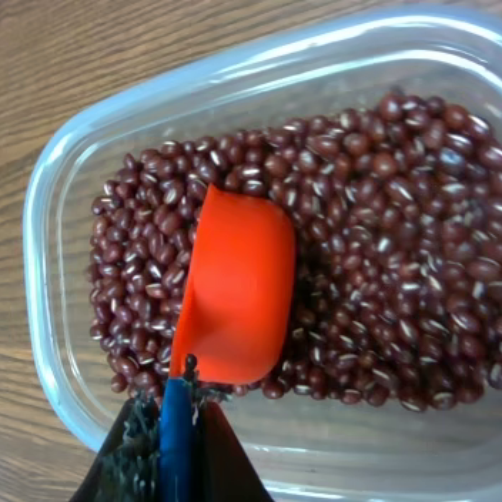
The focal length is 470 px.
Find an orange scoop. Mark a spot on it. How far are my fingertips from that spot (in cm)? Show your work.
Where the fingertips would meet: pixel (186, 424), depth ≈ 9.5 cm
Orange scoop: pixel (237, 300), depth ≈ 12.7 cm
Ahead = object depth - fingertip depth = 12.7 - 9.5 = 3.2 cm
Right of the fingertips ≈ 1.4 cm
Down from the fingertips ≈ -2.2 cm
Straight-line distance = √(ahead² + right² + down²) = √(3.2² + 1.4² + (-2.2)²) = 4.1 cm
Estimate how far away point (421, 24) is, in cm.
10.5
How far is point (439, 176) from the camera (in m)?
0.128
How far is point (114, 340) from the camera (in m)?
0.164
